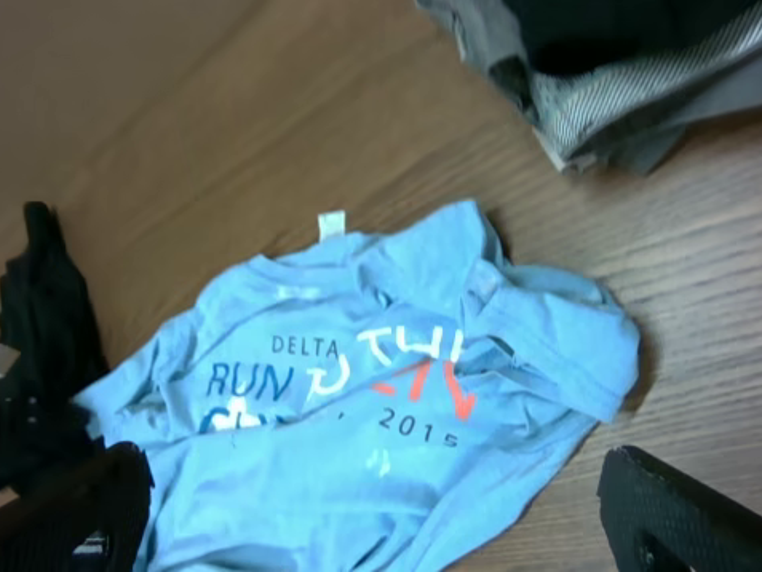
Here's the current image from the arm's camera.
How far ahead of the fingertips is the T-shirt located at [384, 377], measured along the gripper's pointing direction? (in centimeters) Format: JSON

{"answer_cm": 24.8}

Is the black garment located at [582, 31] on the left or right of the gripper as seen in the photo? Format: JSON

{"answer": "right"}

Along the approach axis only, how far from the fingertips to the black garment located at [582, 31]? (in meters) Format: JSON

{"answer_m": 0.163}

